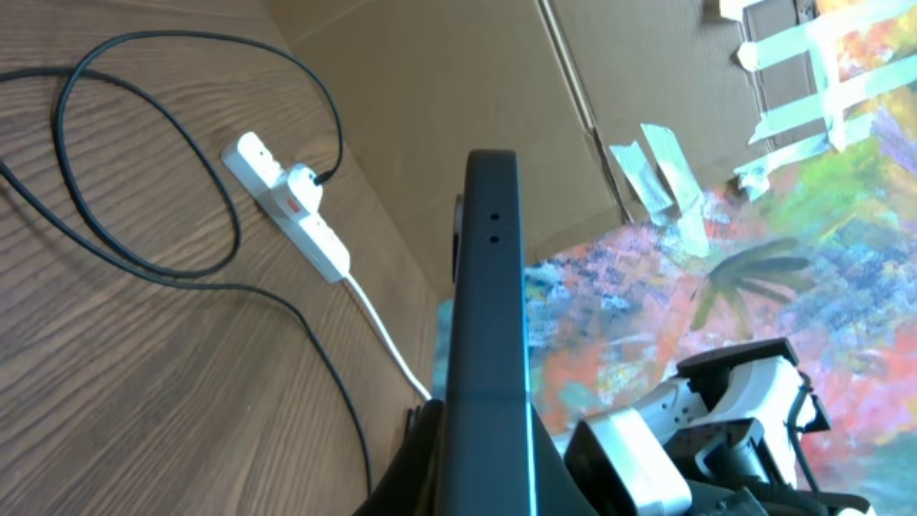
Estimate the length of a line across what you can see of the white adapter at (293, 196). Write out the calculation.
Real span ≈ 20.3 cm
Edges: (240, 137), (350, 260)
Span in pixels = √((350 - 240)² + (260 - 137)²) = 165 px
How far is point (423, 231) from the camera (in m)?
0.993
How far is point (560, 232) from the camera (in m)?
0.998
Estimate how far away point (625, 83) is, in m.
0.871
